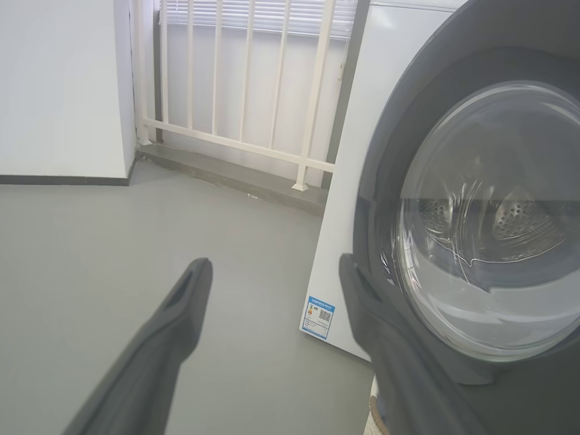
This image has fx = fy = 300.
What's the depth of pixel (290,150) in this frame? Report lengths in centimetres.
It's roughly 142.6 cm from the lens.

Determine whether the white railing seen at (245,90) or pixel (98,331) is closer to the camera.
Looks like pixel (98,331).

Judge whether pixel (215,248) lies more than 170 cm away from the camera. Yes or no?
No.

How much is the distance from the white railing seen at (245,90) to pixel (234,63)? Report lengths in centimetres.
roughly 13.2 cm

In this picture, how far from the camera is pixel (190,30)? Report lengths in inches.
Roughly 51.4 in from the viewpoint.

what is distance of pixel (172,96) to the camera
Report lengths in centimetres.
Maybe 150.8 cm.

